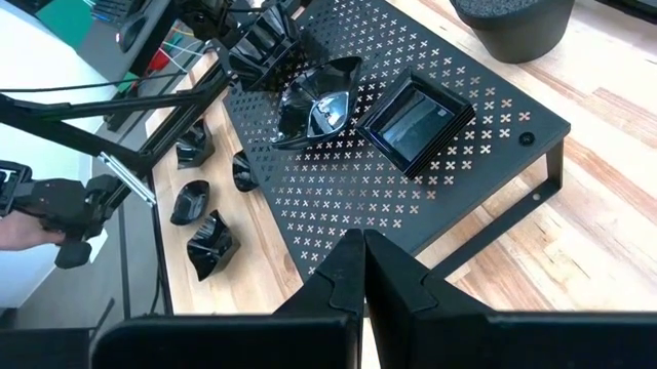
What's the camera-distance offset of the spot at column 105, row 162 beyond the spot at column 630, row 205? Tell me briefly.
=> By about 43.3 cm.
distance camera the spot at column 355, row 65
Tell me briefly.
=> That's 28.9 cm.
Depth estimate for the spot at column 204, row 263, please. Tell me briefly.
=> Roughly 51.4 cm.
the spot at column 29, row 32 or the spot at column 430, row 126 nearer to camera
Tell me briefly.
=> the spot at column 430, row 126
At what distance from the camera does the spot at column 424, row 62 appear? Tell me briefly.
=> 27.8 cm from the camera.
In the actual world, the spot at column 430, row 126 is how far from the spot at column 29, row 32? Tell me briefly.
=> 387.1 cm
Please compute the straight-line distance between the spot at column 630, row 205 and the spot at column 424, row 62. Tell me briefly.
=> roughly 21.4 cm
